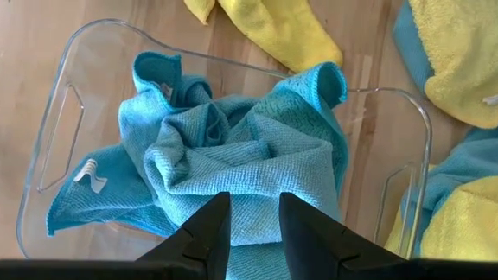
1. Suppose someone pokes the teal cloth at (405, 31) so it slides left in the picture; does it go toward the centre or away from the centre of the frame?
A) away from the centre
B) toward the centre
B
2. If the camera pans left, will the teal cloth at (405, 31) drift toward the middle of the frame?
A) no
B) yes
A
